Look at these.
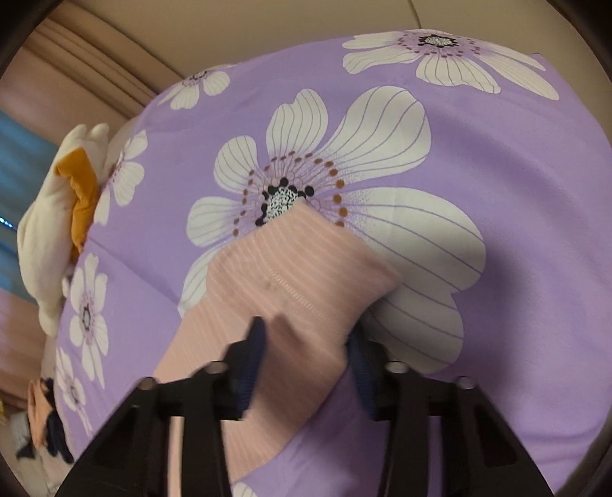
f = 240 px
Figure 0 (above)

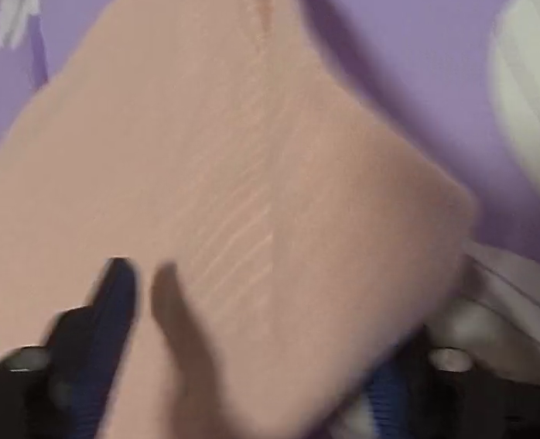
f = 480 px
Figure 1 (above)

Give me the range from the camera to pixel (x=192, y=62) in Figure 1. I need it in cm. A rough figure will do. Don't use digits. Seventeen centimetres
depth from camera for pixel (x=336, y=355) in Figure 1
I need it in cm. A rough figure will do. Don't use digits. Ten centimetres
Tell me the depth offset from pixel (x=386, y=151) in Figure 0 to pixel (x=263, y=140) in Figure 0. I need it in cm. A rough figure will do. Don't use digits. Eight centimetres
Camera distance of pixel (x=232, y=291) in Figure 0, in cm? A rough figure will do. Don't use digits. Thirteen centimetres
